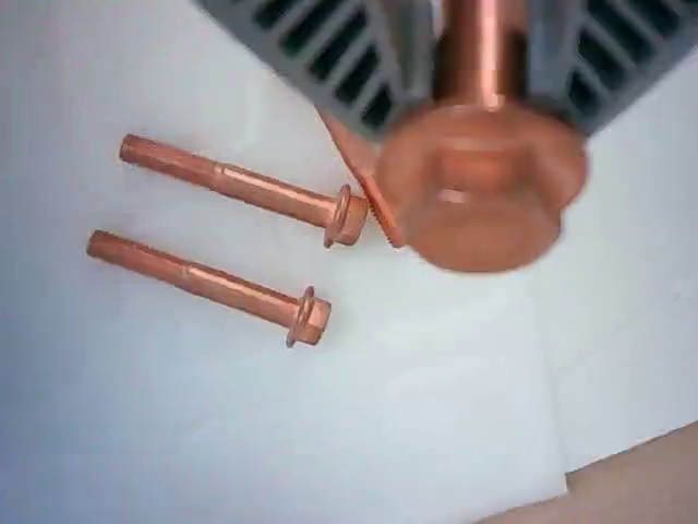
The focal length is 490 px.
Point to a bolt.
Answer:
[480, 186]

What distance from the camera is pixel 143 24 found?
0.243 meters
